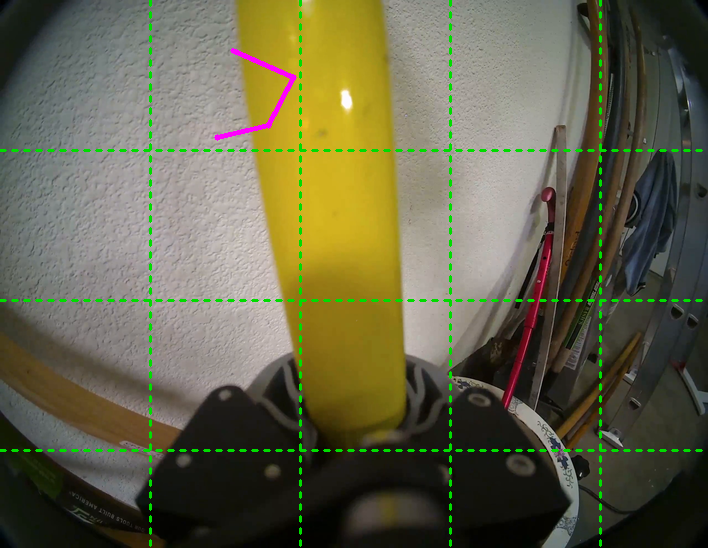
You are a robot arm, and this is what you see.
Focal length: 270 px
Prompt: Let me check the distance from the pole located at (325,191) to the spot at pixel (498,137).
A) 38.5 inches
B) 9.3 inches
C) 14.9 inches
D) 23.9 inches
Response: C

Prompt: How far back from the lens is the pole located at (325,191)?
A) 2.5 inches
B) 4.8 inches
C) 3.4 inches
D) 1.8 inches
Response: A

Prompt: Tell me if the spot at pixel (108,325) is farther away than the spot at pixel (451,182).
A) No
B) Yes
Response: A

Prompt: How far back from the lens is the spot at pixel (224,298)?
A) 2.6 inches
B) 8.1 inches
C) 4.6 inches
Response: B

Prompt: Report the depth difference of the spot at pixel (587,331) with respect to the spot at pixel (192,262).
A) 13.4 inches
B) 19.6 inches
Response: B

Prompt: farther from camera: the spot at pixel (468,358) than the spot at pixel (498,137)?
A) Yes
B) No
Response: A

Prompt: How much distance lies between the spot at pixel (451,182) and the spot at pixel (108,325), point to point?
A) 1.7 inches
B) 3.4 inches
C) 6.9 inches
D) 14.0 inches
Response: D

